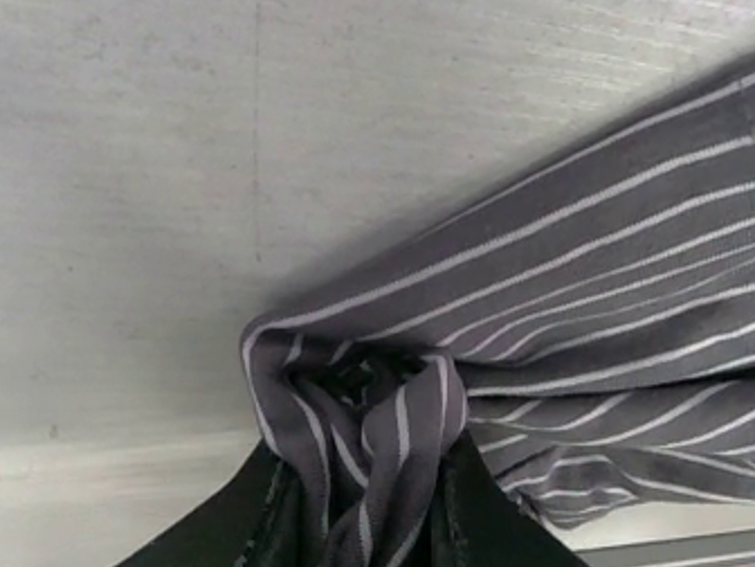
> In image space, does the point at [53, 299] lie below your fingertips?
No.
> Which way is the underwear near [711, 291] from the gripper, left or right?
Right.
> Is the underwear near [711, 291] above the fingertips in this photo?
Yes.
